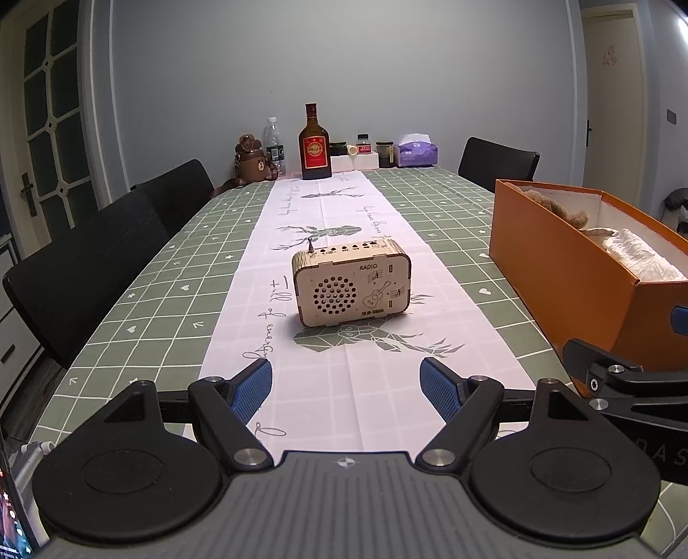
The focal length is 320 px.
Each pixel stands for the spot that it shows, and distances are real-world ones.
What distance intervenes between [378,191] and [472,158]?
423mm

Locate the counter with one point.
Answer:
(171,275)

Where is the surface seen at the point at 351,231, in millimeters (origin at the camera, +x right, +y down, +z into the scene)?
(11, -98, 558)

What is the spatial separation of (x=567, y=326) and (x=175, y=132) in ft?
4.23

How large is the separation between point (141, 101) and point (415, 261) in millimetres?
1209

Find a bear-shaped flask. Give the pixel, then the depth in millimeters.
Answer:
(251,161), 999 millimeters

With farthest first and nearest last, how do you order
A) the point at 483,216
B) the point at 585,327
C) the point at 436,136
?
the point at 436,136 > the point at 483,216 > the point at 585,327

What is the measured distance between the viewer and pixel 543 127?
3.656 ft

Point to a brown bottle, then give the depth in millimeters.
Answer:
[314, 148], 945 millimeters

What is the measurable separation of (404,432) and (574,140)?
1.64 metres

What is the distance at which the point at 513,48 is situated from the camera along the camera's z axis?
0.93 metres

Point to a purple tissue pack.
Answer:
(416, 150)

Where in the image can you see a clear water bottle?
(272,146)

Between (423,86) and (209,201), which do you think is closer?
(209,201)

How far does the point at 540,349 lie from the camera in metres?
0.27

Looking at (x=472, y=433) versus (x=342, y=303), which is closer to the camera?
(x=472, y=433)

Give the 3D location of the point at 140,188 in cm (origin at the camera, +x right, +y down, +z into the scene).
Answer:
(-46.8, -22.7, 60.0)

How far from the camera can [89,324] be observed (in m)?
0.34

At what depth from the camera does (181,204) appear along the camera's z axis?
733mm

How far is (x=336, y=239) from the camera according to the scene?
0.53 meters

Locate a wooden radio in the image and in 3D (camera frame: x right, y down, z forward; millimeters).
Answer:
[350,281], at (5, -5, 305)

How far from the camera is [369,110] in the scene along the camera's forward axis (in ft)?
3.44

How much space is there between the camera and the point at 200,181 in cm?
89.8
